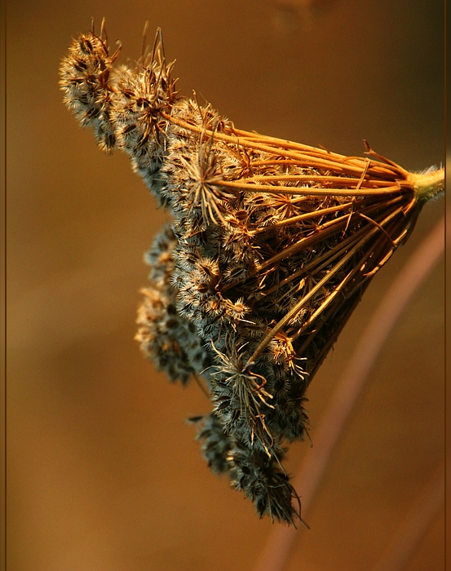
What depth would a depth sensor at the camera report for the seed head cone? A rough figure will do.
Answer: I'd say 70 millimeters.
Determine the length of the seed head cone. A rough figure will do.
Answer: 60 millimeters.
